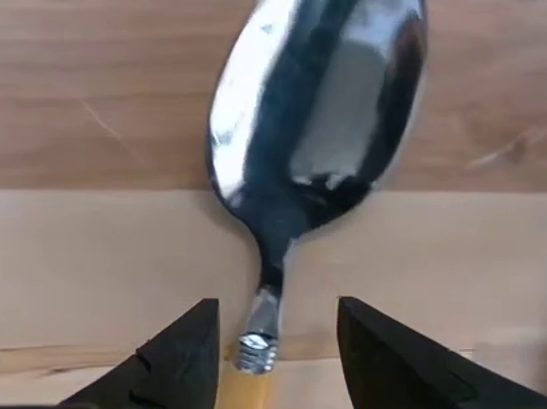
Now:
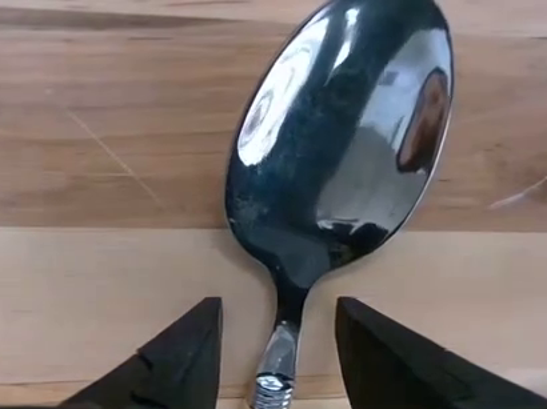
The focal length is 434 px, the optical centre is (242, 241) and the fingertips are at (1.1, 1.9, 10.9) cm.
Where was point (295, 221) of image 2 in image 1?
[276, 179]
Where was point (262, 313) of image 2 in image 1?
[246, 274]
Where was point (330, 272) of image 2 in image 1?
[311, 233]
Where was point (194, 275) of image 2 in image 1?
[177, 236]
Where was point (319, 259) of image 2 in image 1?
[299, 216]
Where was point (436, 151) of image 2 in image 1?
[413, 109]
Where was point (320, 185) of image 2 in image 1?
[298, 141]
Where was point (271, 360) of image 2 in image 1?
[255, 323]
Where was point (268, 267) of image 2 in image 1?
[251, 227]
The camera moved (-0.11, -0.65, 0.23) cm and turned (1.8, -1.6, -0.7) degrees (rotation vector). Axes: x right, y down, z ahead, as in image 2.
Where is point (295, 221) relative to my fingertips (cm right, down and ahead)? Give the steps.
In image 1: (276, 179)
Lens distortion: small
Corrected for the turn = (276, 179) rotated by (-1.8, 1.6, 0.7) degrees = (289, 193)
Disparity in y = 193 − 221 = -28 px
Pixels from centre = 193 − 241 = -48 px
Depth = (focal length × move down − pixels from centre × move ahead) ÷ disparity = (434 × (-0.65) − (-48) × 0.23) ÷ (-28) = (-282.1 − (-11.04)) ÷ (-28) = -271.06 ÷ (-28) = 9.7 cm
Right of the camera = (x − centre x) × depth ÷ focal length = (295 − 242) × 9.7 ÷ 434 = 1.2 cm
Down from the camera = (y − centre y) × depth ÷ focal length = (221 − 241) × 9.7 ÷ 434 = -0.4 cm
Offset = (right, down, depth) − fingertips = (1.2, -0.4, 9.7) − (1.1, 1.9, 10.9) = (0.1, -2.3, -1.2) cm
Between the fingers? no
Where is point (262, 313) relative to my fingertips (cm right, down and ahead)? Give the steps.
In image 1: (246, 274)
Lens distortion: small
Corrected for the turn = (246, 274) rotated by (-1.8, 1.6, 0.7) degrees = (258, 288)
Disparity in y = 288 − 313 = -25 px
Pixels from centre = 288 − 241 = 47 px
Depth = (focal length × move down − pixels from centre × move ahead) ÷ disparity = (434 × (-0.65) − 47 × 0.23) ÷ (-25) = (-282.1 − 10.81) ÷ (-25) = -292.91 ÷ (-25) = 11.7 cm
Right of the camera = (x − centre x) × depth ÷ focal length = (262 − 242) × 11.7 ÷ 434 = 0.5 cm
Down from the camera = (y − centre y) × depth ÷ focal length = (313 − 241) × 11.7 ÷ 434 = 1.9 cm
Offset = (right, down, depth) − fingertips = (0.5, 1.9, 11.7) − (1.1, 1.9, 10.9) = (-0.6, 0.0, 0.8) cm
Between the fingers? maybe
